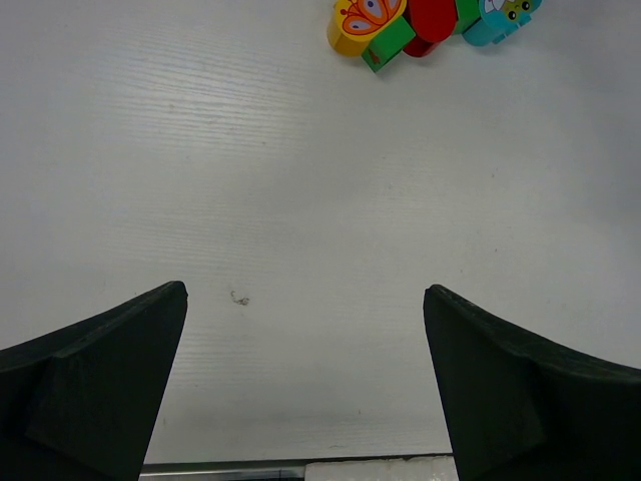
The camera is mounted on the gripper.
Prompt: narrower than 40 mm, the green lego located at (388,44)? Return a boolean.
Response: True

